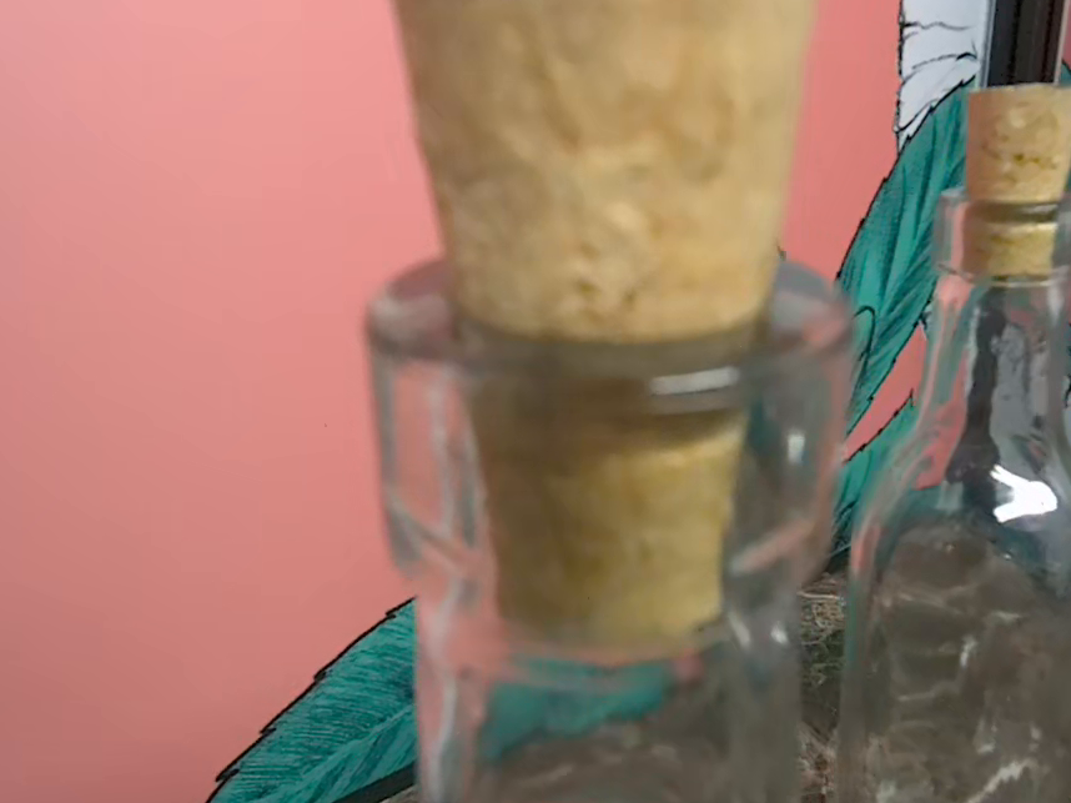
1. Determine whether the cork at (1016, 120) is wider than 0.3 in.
Yes
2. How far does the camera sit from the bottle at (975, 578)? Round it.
7 in
